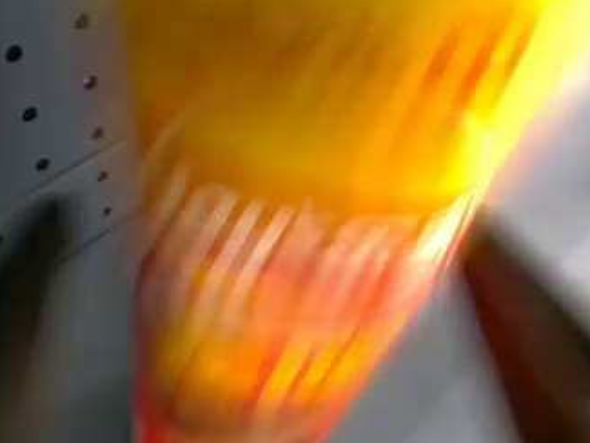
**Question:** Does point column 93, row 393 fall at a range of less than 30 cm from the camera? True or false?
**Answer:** true

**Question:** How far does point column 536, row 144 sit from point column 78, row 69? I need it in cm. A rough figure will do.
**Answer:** ~26 cm

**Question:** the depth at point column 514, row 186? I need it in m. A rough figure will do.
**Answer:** Approximately 0.33 m.

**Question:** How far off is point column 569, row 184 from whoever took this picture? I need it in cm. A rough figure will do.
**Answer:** Its depth is about 34 cm.

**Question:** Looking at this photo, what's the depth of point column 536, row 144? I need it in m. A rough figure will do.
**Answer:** Estimated at 0.36 m.

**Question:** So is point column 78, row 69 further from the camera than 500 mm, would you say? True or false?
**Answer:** false

